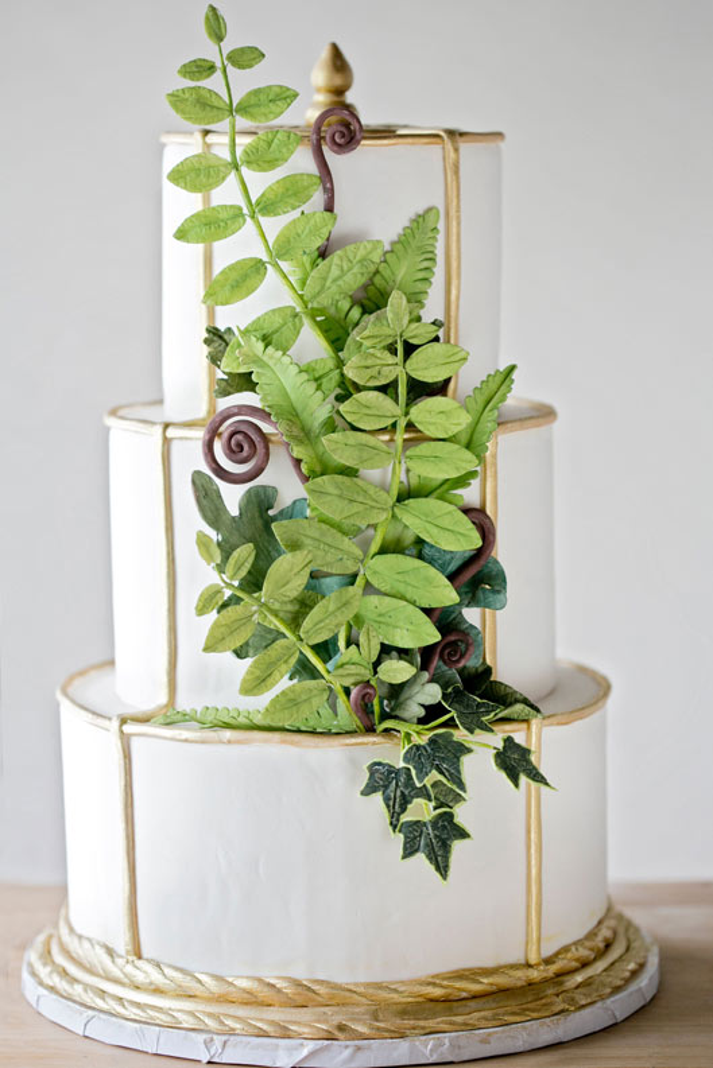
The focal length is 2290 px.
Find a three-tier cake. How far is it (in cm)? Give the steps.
Pixel: (332, 636)
Edges: (332, 46), (348, 1064)
Apparent size = √((348 − 332)² + (1064 − 46)²) = 1018 px
True size ≈ 46.7 cm
Distance = focal length × true size ÷ apparent size = 2290 × 46.7 ÷ 1018 = 105.1 cm
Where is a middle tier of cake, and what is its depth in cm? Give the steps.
Pixel: (183, 574)
Edges: (115, 566), (551, 546)
Apparent size = √((551 − 115)² + (566 − 546)²) = 436 px
True size ≈ 20.7 cm
Distance = focal length × true size ÷ apparent size = 2290 × 20.7 ÷ 436 = 108.7 cm
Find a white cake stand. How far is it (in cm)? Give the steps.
Pixel: (341, 1049)
Edges: (39, 1012), (648, 1001)
Apparent size = √((648 − 39)² + (1012 − 1001)²) = 609 px
True size ≈ 27.7 cm
Distance = focal length × true size ÷ apparent size = 2290 × 27.7 ÷ 609 = 104.2 cm
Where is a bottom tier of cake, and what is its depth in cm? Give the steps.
Pixel: (320, 850)
Edges: (69, 842), (603, 858)
Apparent size = √((603 − 69)² + (858 − 842)²) = 534 px
True size ≈ 24.7 cm
Distance = focal length × true size ÷ apparent size = 2290 × 24.7 ÷ 534 = 105.9 cm
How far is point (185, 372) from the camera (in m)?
1.08
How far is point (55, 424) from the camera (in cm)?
132.8
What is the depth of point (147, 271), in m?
1.32
